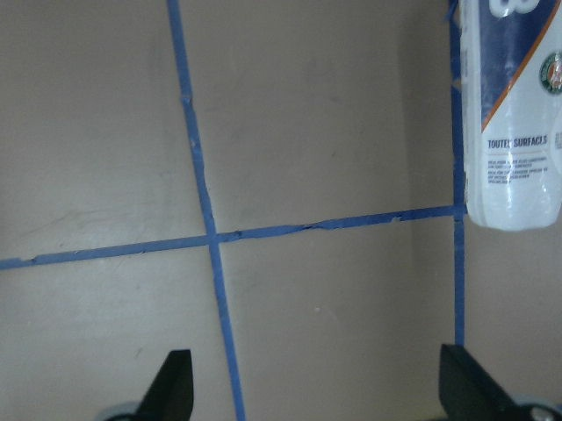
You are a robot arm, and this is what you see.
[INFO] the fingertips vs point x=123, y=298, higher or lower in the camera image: lower
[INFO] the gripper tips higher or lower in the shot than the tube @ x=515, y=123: lower
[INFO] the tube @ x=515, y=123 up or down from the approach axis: up
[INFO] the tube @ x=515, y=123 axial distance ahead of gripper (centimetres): 15.5
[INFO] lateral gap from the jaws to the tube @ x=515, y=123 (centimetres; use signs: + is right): +16.3
